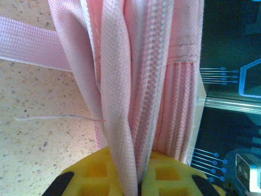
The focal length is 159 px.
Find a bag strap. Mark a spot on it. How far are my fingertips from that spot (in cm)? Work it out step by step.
Where the fingertips would meet: at (132, 156), depth ≈ 9.3 cm
Bag strap: at (32, 49), depth ≈ 14.0 cm
Forward = object depth - fingertip depth = 14.0 - 9.3 = 4.7 cm
Right of the fingertips ≈ -8.8 cm
Down from the fingertips ≈ -7.7 cm
Total distance = √(forward² + right² + down²) = √(4.7² + (-8.8)² + (-7.7)²) = 12.6 cm
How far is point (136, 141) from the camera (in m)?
0.063
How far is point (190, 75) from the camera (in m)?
0.073
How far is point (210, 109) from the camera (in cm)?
83.6
